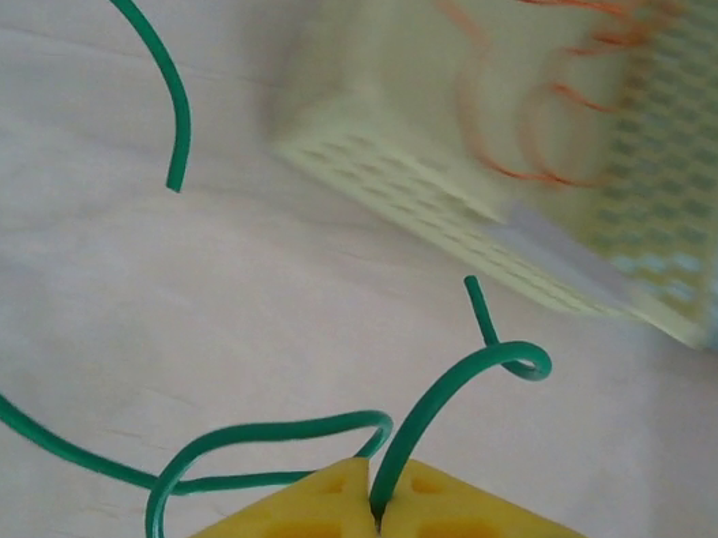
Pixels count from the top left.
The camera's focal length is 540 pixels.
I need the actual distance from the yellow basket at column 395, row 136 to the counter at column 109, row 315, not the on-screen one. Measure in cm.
11.3

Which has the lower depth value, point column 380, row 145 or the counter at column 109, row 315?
point column 380, row 145

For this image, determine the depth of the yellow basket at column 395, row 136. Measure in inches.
5.7

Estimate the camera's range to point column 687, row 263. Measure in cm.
25.3

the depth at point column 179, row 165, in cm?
19.6

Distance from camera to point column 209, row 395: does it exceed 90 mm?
Yes

